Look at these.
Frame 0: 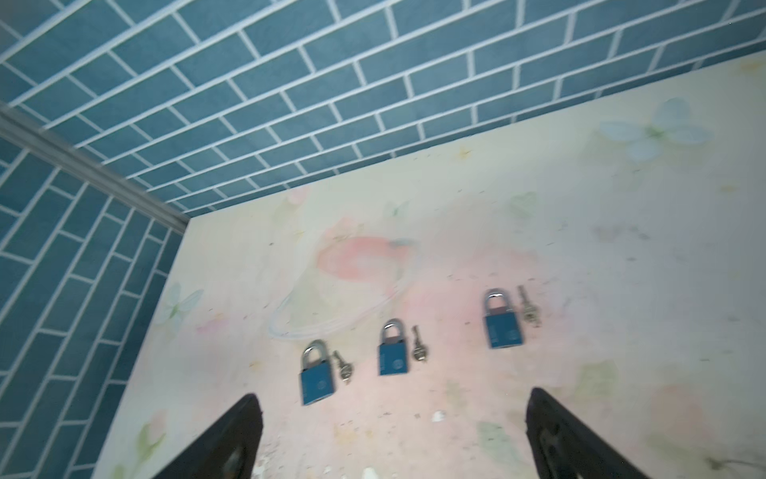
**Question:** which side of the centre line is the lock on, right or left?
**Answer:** right

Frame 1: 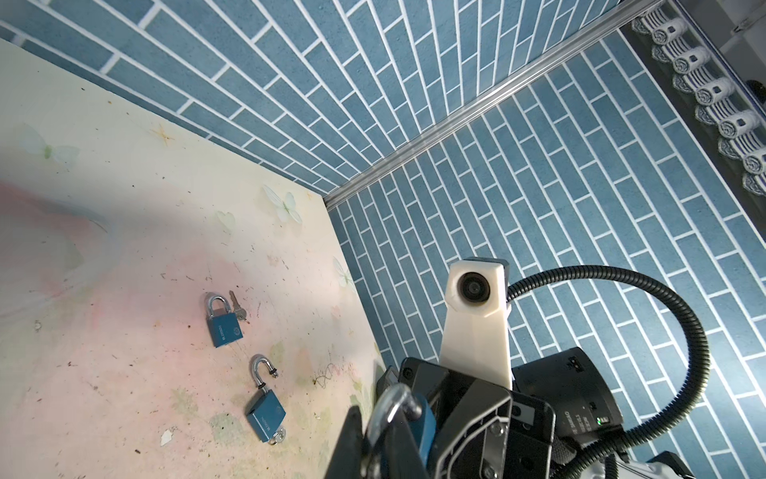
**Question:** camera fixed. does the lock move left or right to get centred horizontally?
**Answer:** right

